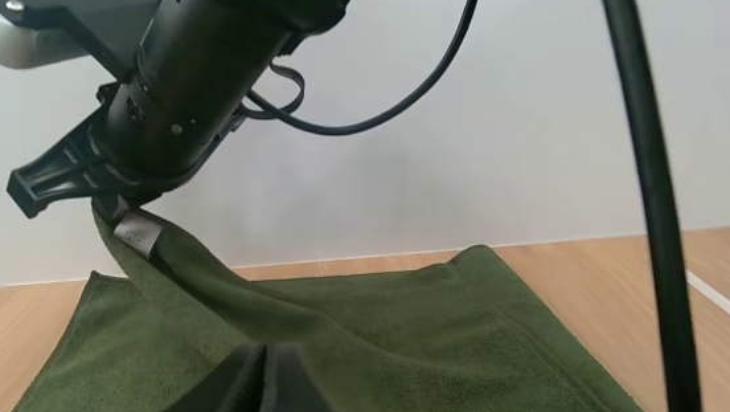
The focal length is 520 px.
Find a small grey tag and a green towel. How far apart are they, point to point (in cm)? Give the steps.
Small grey tag: pixel (136, 231), depth ≈ 34.3 cm
Green towel: pixel (442, 363), depth ≈ 35.0 cm
Gap across the image ≈ 22.5 cm
Depth gap = 35.0 − 34.3 = 0.7 cm
Total distance = √(gap across the image² + depth gap²) = √(22.5² + 0.7²) = 22.5 cm
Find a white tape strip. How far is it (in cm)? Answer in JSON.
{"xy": [701, 284], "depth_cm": 41.0}
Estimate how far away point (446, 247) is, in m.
0.501
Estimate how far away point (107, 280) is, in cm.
47.6
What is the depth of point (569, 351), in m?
0.350
